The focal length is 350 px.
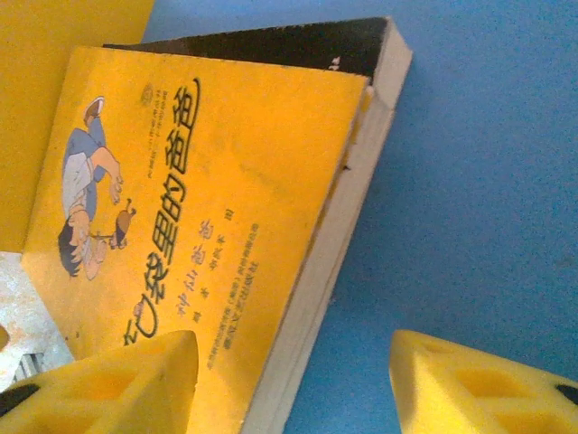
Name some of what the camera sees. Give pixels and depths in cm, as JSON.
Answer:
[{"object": "dark book", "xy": [298, 44], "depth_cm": 12.4}]

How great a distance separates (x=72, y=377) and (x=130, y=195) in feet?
0.307

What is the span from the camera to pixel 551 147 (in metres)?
0.085

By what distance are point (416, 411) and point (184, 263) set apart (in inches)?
3.20

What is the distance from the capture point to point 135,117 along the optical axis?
0.154 m

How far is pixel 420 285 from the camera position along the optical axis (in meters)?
0.098

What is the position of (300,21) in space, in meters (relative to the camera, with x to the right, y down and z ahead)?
(0.003, -0.084, 0.154)

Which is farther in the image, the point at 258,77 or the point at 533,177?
the point at 258,77

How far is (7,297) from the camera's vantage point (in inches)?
22.51

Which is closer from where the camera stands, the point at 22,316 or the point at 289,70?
the point at 289,70

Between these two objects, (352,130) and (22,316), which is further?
(22,316)

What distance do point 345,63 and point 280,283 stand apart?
0.070 meters

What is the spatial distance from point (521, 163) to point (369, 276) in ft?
0.167

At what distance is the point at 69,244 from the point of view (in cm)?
18.0

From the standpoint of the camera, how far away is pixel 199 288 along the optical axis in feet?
0.371

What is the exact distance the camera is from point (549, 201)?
8.3 cm

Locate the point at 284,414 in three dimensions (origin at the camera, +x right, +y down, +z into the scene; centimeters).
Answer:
(-0.3, 6.5, 11.4)

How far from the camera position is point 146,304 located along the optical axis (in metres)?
0.130
